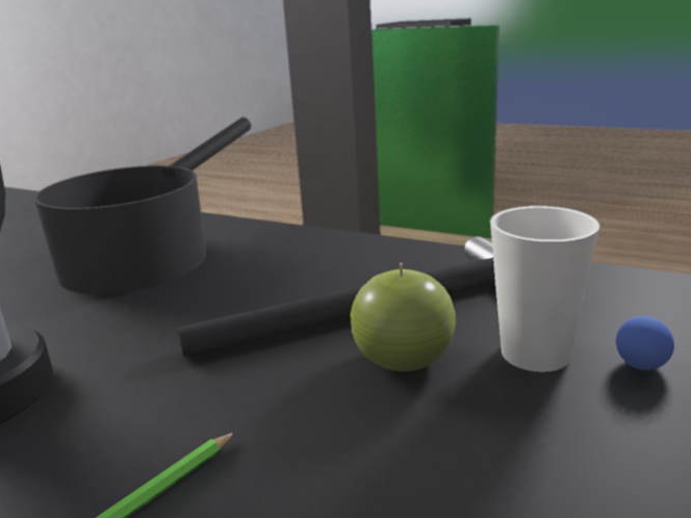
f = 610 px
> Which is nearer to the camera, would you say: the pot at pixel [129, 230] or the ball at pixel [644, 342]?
The ball is in front.
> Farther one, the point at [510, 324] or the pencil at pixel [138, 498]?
Looks like the point at [510, 324].
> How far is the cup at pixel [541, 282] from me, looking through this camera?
16.8 inches or so.
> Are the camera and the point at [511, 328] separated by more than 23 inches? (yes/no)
No
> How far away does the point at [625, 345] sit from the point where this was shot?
The camera is 17.6 inches from the point at [625, 345].
